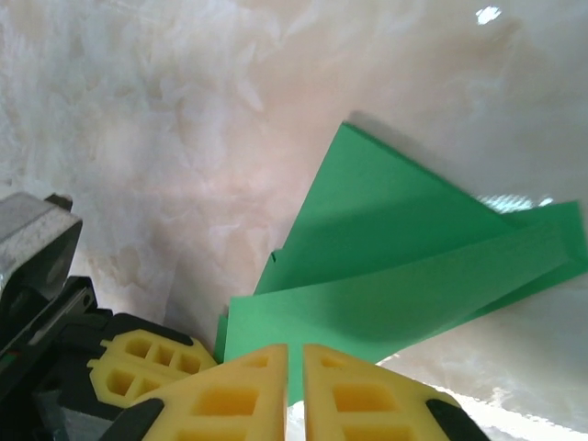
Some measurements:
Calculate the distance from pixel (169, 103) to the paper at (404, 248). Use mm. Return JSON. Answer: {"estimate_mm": 135}
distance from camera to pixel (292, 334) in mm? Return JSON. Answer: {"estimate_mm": 142}
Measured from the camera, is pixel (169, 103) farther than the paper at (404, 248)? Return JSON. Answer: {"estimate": true}
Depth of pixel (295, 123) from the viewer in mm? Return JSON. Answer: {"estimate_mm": 134}
